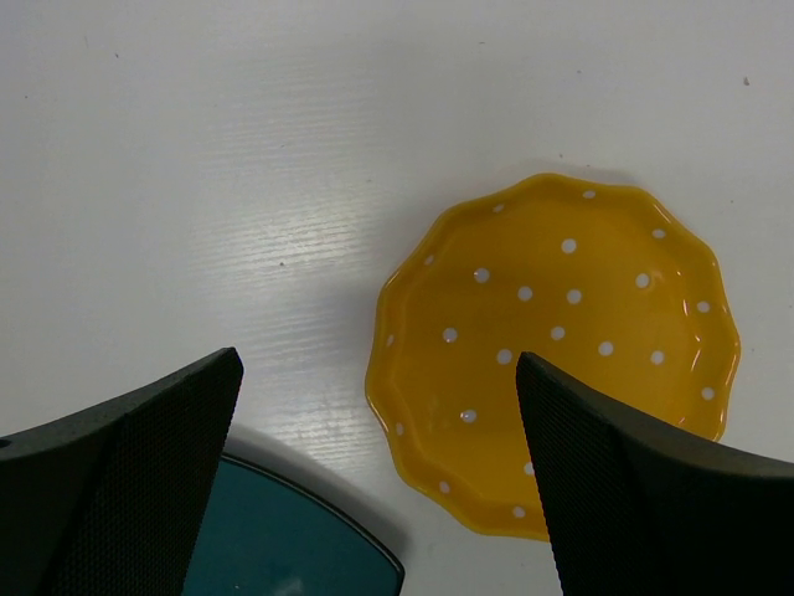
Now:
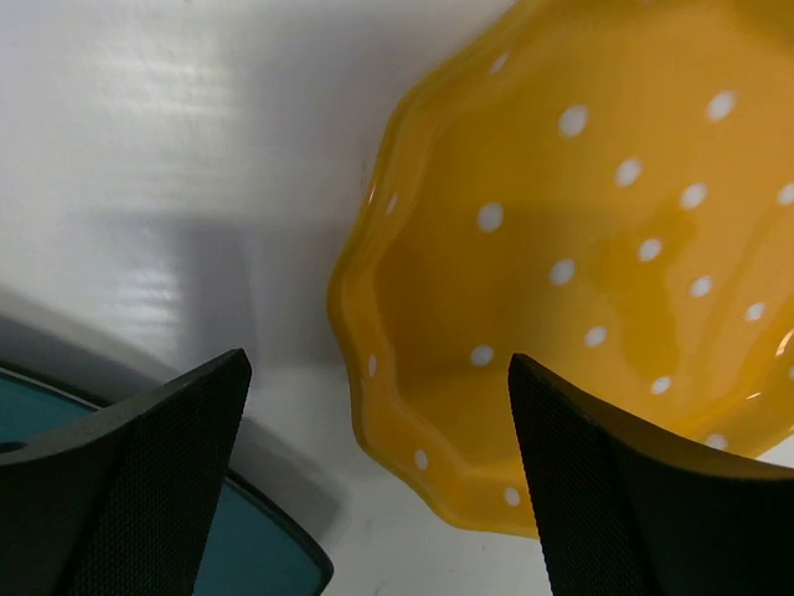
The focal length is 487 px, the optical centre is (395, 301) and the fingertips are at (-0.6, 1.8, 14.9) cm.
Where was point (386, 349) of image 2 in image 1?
[408, 419]
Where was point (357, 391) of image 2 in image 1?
[393, 446]
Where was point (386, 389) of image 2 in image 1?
[412, 443]
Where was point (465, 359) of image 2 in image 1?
[459, 419]
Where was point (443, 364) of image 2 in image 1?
[445, 424]
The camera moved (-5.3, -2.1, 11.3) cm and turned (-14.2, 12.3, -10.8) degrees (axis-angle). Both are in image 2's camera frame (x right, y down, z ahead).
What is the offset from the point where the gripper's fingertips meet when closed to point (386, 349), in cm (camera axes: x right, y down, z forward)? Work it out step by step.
Match in image 1: (408, 419)
Lens distortion: small
Without the rotation = (408, 419) rotated by (14.2, -12.3, 10.8) degrees = (293, 288)
Parallax in x = 293 − 386 = -93 px
Pixels from centre = 293 − 395 = -102 px
Depth = (focal length × move right − pixels from centre × move ahead) ÷ parallax = (487 × (-5.3) − (-102) × 11.3) ÷ (-93) = (-2581.1 − (-1152.6)) ÷ (-93) = -1428.5 ÷ (-93) = 15.4 cm
Right of the camera = (x − centre x) × depth ÷ focal length = (386 − 395) × 15.4 ÷ 487 = -0.3 cm
Down from the camera = (y − centre y) × depth ÷ focal length = (349 − 301) × 15.4 ÷ 487 = 1.5 cm
Offset = (right, down, depth) − fingertips = (-0.3, 1.5, 15.4) − (-0.6, 1.8, 14.9) = (0.3, -0.3, 0.5) cm
Would the fingertips close on that exact spot? yes
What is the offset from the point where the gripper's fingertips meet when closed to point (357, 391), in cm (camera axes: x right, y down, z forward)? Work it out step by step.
Match in image 1: (393, 446)
Lens distortion: small
Without the rotation = (393, 446) rotated by (14.2, -12.3, 10.8) degrees = (273, 311)
Parallax in x = 273 − 357 = -84 px
Pixels from centre = 273 − 395 = -122 px
Depth = (focal length × move right − pixels from centre × move ahead) ÷ parallax = (487 × (-5.3) − (-122) × 11.3) ÷ (-84) = (-2581.1 − (-1378.6)) ÷ (-84) = -1202.5 ÷ (-84) = 14.3 cm
Right of the camera = (x − centre x) × depth ÷ focal length = (357 − 395) × 14.3 ÷ 487 = -1.1 cm
Down from the camera = (y − centre y) × depth ÷ focal length = (391 − 301) × 14.3 ÷ 487 = 2.6 cm
Offset = (right, down, depth) − fingertips = (-1.1, 2.6, 14.3) − (-0.6, 1.8, 14.9) = (-0.5, 0.8, -0.6) cm
Would the fingertips close on that exact spot? yes
